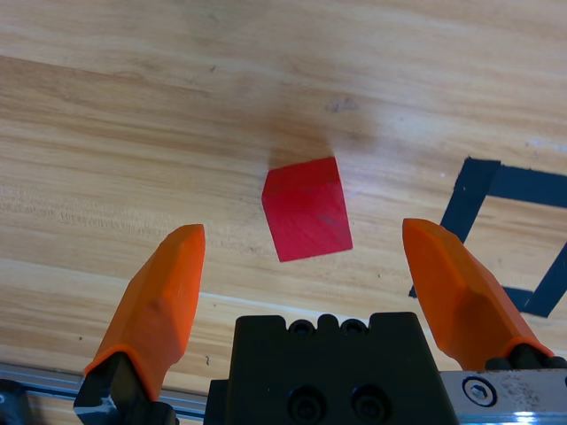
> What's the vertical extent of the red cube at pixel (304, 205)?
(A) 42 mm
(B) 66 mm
(A)
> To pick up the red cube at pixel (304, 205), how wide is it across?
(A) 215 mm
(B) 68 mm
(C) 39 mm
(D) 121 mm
(C)
